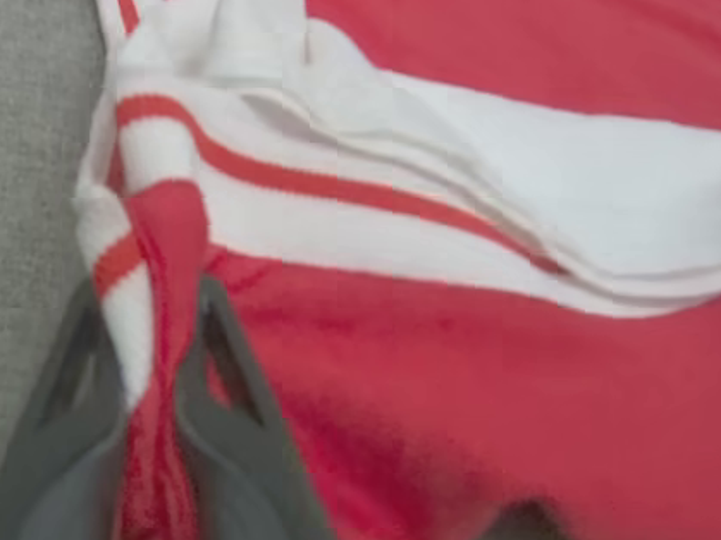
Query: Estimate the camera's range to the spot at [424, 518].
A. 22.1 centimeters B. 12.3 centimeters
Result: B.
Query: Distance from the spot at [536, 509] to the spot at [154, 176]?
A. 16.2 centimeters B. 8.1 centimeters C. 32.3 centimeters
Result: B.
Query: How far is the spot at [456, 429] from me, looking through this camera?
A. 30.0 centimeters B. 12.6 centimeters C. 19.4 centimeters D. 8.1 centimeters
Result: B.
Query: depth from camera for the spot at [154, 176]
A. 10.6 centimeters B. 25.9 centimeters C. 16.6 centimeters
Result: A.
Query: I'd like to know the distance between the spot at [456, 429] and the spot at [439, 272].
A. 0.7 centimeters B. 1.3 centimeters C. 2.4 centimeters
Result: C.
Query: Distance of the spot at [536, 509] from the lens?
A. 25.5 centimeters B. 4.4 centimeters C. 7.9 centimeters D. 14.1 centimeters
Result: D.
Query: What is the Euclidean distance between the spot at [312, 300] and the spot at [231, 136]?
A. 1.0 centimeters B. 4.5 centimeters C. 1.6 centimeters D. 2.7 centimeters
Result: D.
Query: What's the z-distance of the spot at [312, 300] from the camera?
A. 7.5 centimeters B. 12.4 centimeters
Result: B.
